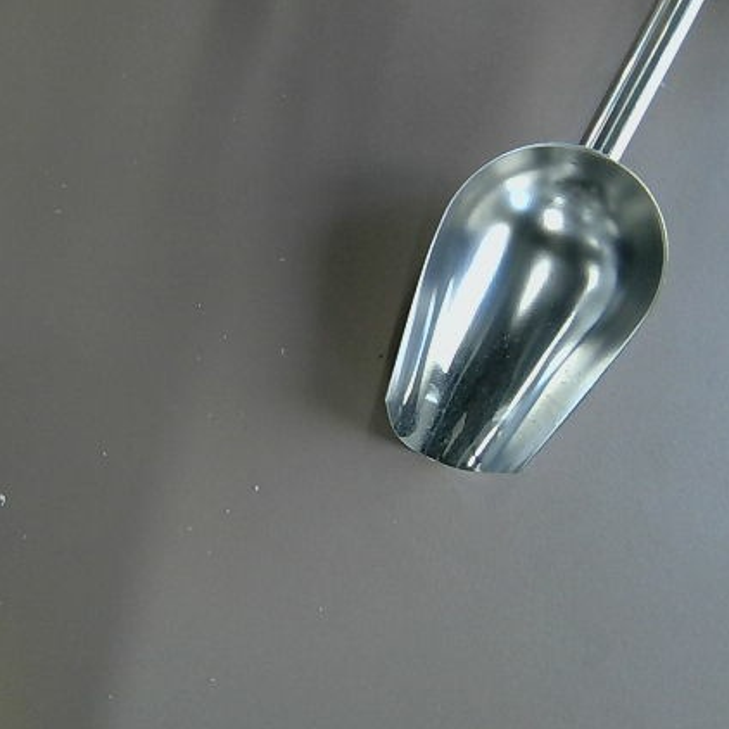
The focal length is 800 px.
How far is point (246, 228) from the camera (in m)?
0.370
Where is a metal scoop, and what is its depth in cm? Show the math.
Position in the image: (524, 327)
Edges: (480, 169), (665, 246)
Size in the image = √((665 - 480)² + (246 - 169)²) = 200 px
Physical size ≈ 8.2 cm
Depth = focal length × physical size / size in the image = 800 × 8.2 / 200 = 32.8 cm
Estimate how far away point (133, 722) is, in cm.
35.4
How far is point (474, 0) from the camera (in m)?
0.382
